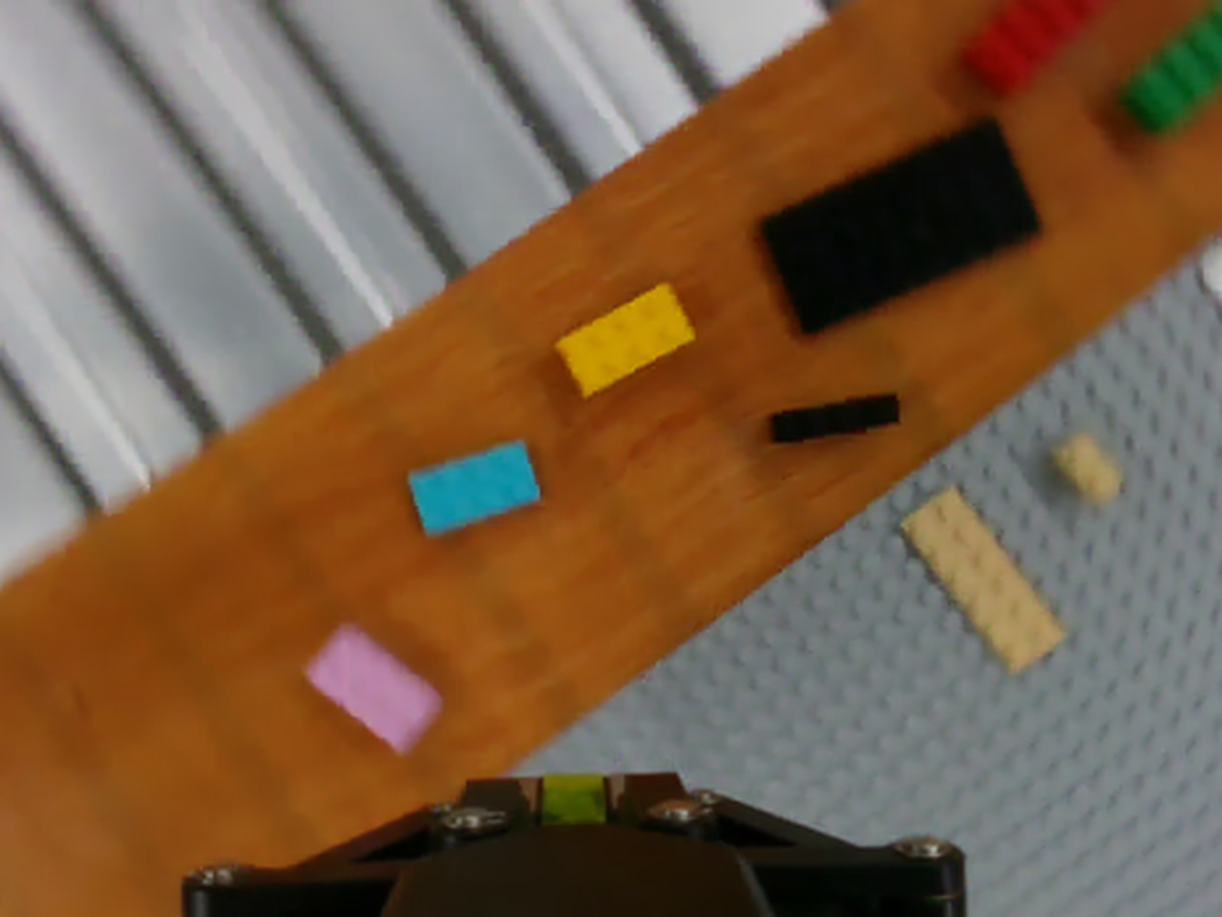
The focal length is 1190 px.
Check whether the black block near (936,209) measures more than 2 centimetres from side to side. -> Yes
Determine the length of the black block near (936,209). A rough figure will do. Write numbers in words. -> Six centimetres
Give me the depth of the black block near (936,209). A rough figure will do. Write numbers in words. -> Thirty centimetres
